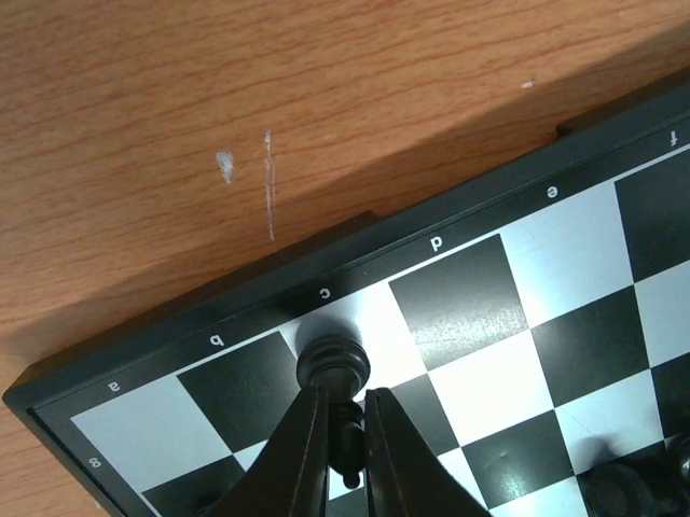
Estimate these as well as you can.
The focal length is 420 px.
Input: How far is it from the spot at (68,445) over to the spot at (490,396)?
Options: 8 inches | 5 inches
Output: 5 inches
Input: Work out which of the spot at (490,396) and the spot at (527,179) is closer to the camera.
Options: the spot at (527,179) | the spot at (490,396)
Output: the spot at (527,179)
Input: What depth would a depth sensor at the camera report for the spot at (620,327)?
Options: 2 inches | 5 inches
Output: 5 inches
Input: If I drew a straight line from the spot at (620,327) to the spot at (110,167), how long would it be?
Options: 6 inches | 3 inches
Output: 6 inches
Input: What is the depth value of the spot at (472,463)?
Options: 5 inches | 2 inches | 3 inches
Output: 5 inches
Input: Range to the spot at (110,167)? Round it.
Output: 4 inches
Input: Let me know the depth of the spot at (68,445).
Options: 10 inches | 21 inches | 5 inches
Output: 5 inches
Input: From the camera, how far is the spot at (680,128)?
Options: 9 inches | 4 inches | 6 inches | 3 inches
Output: 4 inches
